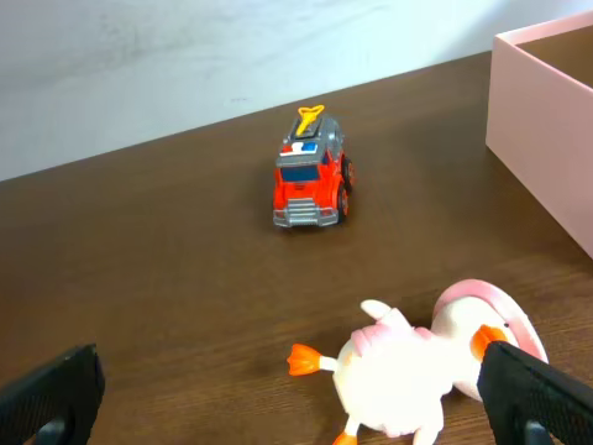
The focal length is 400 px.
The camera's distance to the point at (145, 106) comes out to 576 millimeters.
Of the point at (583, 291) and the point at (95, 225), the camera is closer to the point at (583, 291).
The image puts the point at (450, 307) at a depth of 212 millimeters.
